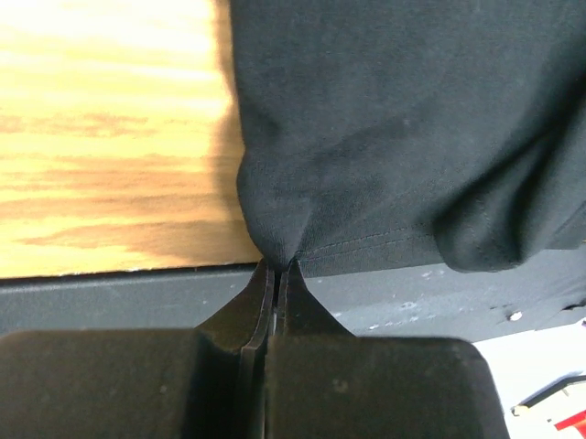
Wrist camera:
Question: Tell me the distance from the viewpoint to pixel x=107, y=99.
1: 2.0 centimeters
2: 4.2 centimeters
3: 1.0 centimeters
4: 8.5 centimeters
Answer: 4: 8.5 centimeters

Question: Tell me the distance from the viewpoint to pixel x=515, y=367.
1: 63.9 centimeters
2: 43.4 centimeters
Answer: 2: 43.4 centimeters

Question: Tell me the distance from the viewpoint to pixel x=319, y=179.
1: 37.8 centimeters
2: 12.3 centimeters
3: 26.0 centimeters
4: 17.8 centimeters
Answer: 2: 12.3 centimeters

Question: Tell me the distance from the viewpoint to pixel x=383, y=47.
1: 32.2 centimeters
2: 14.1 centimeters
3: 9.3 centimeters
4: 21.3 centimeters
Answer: 3: 9.3 centimeters

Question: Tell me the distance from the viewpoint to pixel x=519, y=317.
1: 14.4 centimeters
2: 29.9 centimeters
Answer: 2: 29.9 centimeters

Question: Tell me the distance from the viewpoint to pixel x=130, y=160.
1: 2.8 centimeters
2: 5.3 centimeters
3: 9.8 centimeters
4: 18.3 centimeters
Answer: 3: 9.8 centimeters

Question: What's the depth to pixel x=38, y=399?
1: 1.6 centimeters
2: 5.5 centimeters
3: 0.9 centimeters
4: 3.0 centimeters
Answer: 4: 3.0 centimeters

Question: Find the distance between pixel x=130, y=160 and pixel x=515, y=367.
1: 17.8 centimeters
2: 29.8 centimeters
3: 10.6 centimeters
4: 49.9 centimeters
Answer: 4: 49.9 centimeters

